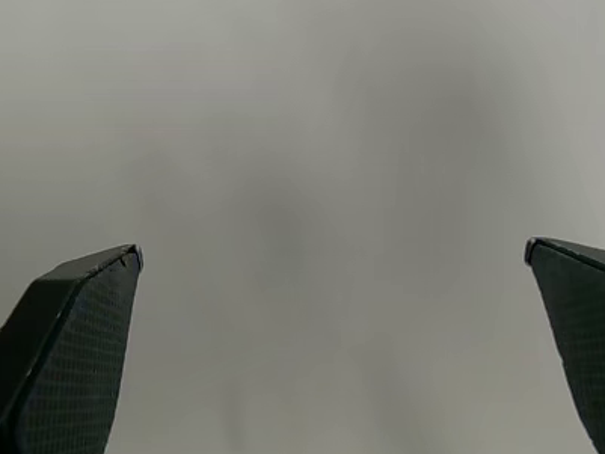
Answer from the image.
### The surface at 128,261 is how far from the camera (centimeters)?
about 9.7 centimeters

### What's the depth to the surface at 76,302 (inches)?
about 2.9 inches

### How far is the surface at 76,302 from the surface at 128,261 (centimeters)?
about 2.4 centimeters

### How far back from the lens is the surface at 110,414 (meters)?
about 0.088 meters

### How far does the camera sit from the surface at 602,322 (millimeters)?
about 83 millimeters

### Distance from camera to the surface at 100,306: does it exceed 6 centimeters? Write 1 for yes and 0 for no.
1

